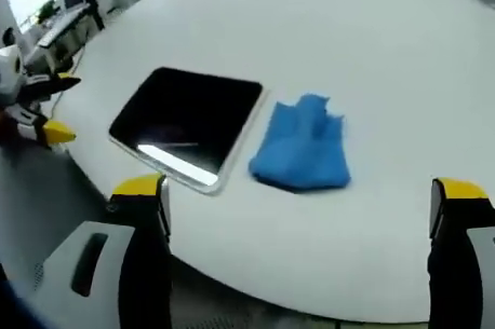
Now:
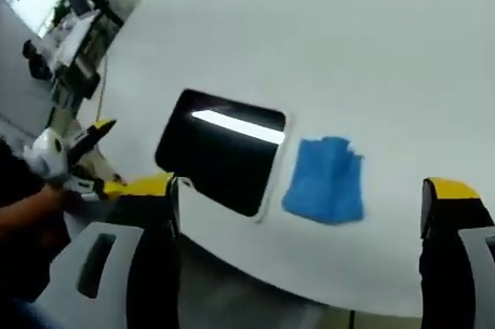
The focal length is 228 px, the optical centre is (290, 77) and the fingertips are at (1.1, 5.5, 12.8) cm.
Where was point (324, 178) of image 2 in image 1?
[301, 136]
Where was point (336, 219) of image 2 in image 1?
[316, 183]
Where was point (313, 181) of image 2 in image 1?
[288, 141]
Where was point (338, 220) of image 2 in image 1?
[319, 185]
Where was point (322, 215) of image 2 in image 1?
[299, 176]
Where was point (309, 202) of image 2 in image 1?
[282, 164]
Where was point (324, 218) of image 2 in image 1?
[302, 181]
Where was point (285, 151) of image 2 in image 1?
[256, 118]
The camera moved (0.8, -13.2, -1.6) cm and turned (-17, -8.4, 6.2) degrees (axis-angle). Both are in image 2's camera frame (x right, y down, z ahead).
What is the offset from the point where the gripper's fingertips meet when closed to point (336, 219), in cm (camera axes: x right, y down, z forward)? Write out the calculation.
Same point in image 1: (316, 183)
Lens distortion: too large to triangulate
Estimated depth ≈ 22.2 cm
Right of the camera ≈ 5.3 cm
Down from the camera ≈ 16.3 cm
Offset = (right, down, depth) − fingertips = (5.3, 16.3, 22.2) − (1.1, 5.5, 12.8) = (4.2, 10.8, 9.4) cm
Between the fingers? no
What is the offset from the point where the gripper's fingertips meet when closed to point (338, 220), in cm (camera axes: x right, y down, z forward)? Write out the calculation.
Same point in image 1: (319, 185)
Lens distortion: too large to triangulate
Estimated depth ≈ 22.2 cm
Right of the camera ≈ 5.6 cm
Down from the camera ≈ 16.5 cm
Offset = (right, down, depth) − fingertips = (5.6, 16.5, 22.2) − (1.1, 5.5, 12.8) = (4.5, 11.0, 9.4) cm
Between the fingers? no
